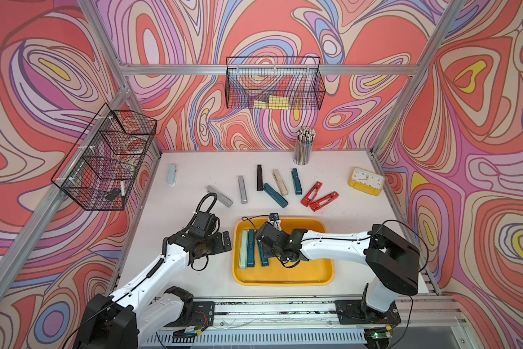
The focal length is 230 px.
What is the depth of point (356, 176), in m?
1.092
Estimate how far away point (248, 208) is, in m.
1.027
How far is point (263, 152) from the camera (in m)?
1.276
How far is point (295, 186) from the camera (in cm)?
104.8
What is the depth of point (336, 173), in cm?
114.5
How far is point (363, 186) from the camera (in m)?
1.049
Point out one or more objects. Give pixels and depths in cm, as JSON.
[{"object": "teal pruning pliers upright", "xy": [298, 190], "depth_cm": 103.6}, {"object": "yellow alarm clock", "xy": [362, 179], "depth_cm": 108.0}, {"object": "pencil holder cup with pencils", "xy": [303, 152], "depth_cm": 111.2}, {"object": "grey pruning pliers upright", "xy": [242, 186], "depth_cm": 105.1}, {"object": "beige pruning pliers", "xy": [284, 189], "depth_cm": 103.6}]
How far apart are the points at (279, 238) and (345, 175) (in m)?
0.615
